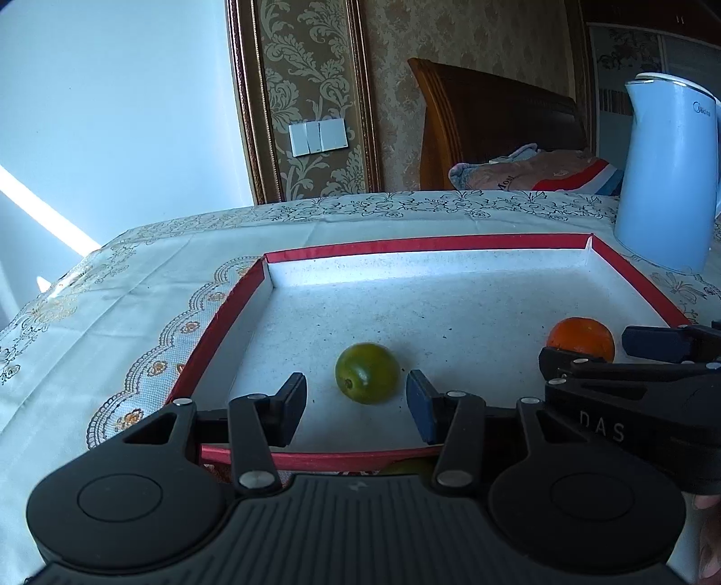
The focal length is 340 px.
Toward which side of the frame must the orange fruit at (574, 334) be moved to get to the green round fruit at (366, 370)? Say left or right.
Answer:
Left.
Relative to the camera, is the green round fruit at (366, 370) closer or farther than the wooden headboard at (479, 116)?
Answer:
Closer.
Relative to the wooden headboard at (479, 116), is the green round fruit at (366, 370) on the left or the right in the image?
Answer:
Left.
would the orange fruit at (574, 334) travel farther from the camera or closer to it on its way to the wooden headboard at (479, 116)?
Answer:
Farther.
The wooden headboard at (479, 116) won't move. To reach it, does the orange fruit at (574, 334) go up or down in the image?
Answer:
Up.
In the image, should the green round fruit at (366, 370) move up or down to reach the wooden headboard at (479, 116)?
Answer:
Up.
